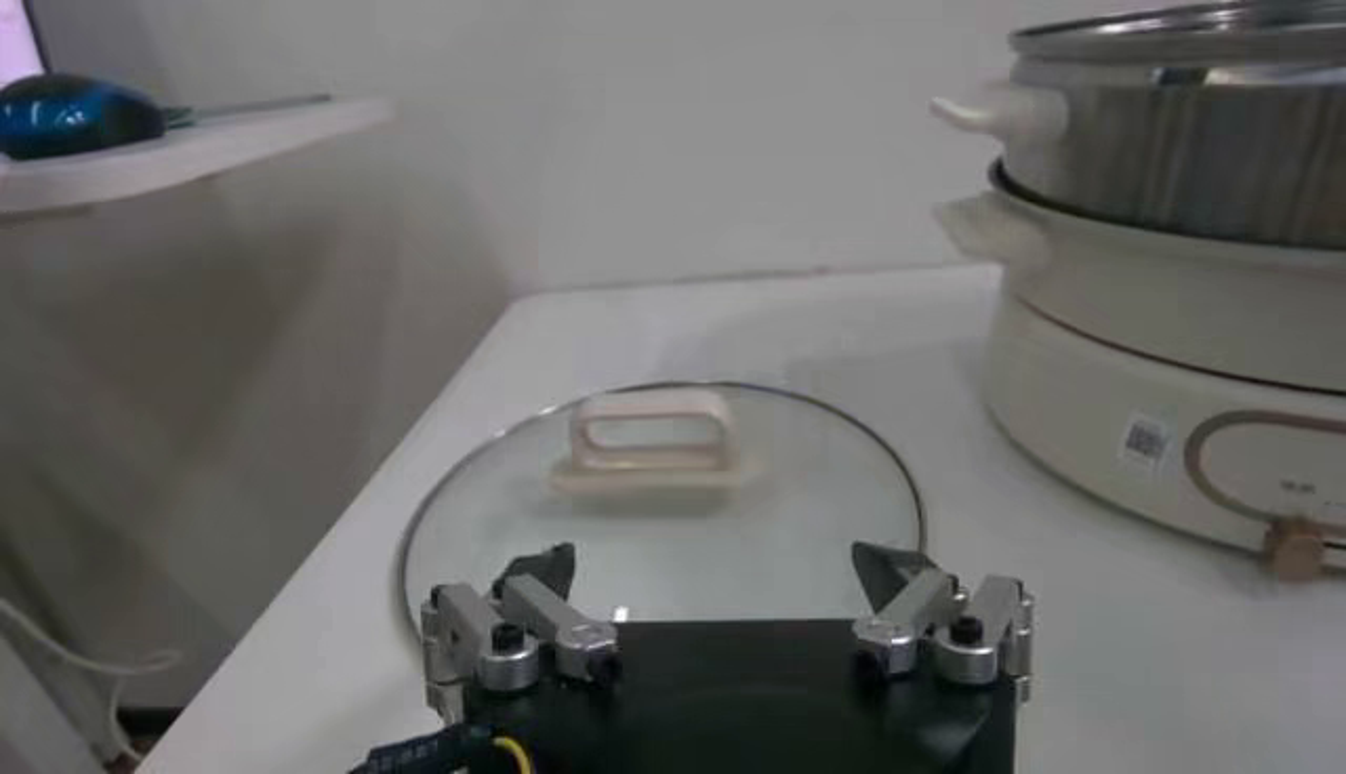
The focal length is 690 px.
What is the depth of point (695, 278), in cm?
72.2
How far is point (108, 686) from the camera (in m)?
1.031
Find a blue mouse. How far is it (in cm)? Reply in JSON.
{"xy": [68, 114], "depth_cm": 35.9}
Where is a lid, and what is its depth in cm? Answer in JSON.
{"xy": [711, 486], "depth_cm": 40.2}
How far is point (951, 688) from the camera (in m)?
0.145
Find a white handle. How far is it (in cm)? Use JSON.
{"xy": [1021, 114], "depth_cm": 31.6}
